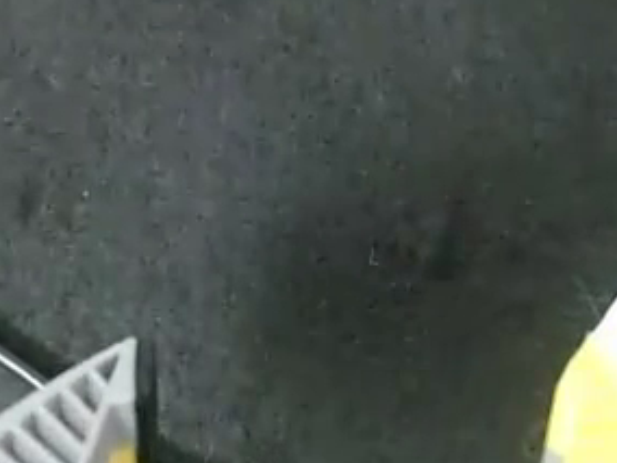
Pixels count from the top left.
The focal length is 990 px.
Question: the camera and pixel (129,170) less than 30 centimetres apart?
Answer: yep

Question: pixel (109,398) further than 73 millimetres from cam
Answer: yep

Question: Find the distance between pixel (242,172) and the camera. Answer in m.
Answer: ~0.157 metres

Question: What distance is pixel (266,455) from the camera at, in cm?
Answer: ~15.9 centimetres

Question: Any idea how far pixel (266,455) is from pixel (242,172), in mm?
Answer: ~45 millimetres

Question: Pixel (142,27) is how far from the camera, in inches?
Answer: ~6.1 inches

